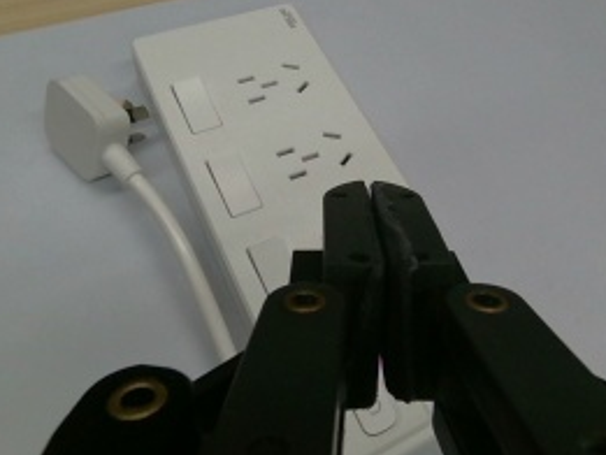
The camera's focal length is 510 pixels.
- the spot at (493, 395) z-depth (cm): 5.9
- far object the spot at (379, 103) vs the spot at (138, 279): spot at (379, 103)
- dist the spot at (261, 68) to the spot at (138, 333) (cm): 13.1
- the spot at (261, 68) to the spot at (138, 333) depth separation (cm): 3.5
